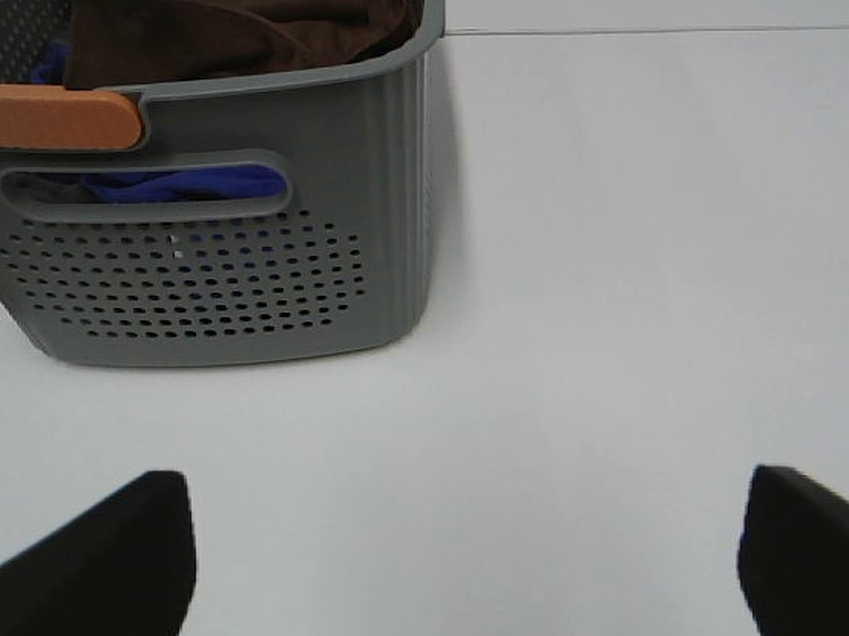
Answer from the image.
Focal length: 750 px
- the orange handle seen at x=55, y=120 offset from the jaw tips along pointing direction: 7.9 inches
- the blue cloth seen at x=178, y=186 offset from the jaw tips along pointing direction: 9.8 inches
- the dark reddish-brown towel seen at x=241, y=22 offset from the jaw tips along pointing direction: 15.0 inches
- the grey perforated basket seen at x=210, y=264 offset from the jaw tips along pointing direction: 10.1 inches
